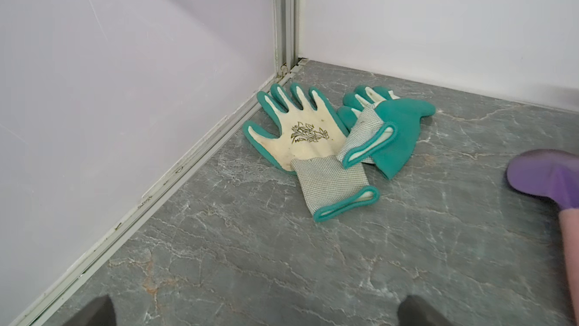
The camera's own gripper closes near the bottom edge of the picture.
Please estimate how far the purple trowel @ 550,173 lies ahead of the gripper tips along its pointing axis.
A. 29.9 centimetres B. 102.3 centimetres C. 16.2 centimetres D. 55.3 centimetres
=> C
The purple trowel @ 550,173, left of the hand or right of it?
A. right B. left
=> A
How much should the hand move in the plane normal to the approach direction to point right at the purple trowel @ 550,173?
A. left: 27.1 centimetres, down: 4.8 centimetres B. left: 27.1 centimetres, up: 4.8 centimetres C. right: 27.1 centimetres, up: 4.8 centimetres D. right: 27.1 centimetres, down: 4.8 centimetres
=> D
